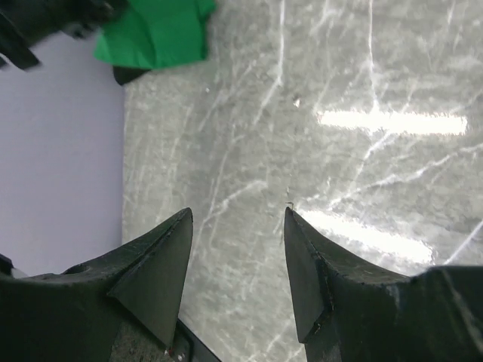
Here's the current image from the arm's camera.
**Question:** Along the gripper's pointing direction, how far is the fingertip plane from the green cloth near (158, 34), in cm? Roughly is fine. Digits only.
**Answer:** 39

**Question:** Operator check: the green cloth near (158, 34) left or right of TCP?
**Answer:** left

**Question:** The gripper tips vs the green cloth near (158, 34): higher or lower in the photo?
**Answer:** lower

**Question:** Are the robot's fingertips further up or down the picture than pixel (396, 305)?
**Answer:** up

